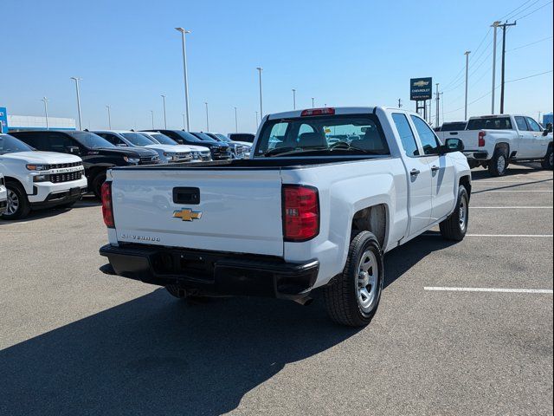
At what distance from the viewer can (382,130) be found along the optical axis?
509 cm

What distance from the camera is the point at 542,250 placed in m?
6.34

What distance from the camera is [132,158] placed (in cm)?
1249

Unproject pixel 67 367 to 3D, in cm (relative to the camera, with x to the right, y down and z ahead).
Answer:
(-156, 118, 358)

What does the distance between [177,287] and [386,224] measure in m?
2.02

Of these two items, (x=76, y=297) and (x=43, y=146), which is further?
(x=43, y=146)

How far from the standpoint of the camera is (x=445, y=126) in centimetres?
2633

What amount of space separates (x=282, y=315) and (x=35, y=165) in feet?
25.3

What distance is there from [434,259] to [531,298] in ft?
5.48

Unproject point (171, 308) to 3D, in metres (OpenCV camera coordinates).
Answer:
(-1.04, 1.00, 4.75)

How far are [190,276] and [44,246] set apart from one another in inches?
193

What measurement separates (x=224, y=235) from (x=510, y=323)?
99.4 inches

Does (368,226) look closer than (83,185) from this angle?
Yes

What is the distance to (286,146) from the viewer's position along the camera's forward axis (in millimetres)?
5648

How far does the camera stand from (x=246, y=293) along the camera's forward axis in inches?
134

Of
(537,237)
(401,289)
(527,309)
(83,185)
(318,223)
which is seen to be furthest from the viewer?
(83,185)

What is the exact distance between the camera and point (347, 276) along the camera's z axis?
379 cm

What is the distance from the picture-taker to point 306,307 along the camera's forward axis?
4.74 meters

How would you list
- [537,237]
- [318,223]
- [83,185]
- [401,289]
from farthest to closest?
[83,185], [537,237], [401,289], [318,223]

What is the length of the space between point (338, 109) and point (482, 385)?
3.23 metres

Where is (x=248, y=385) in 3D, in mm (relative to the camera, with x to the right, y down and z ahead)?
(-196, 1197, 3242)

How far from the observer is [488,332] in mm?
3893

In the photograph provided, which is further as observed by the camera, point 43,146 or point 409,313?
point 43,146
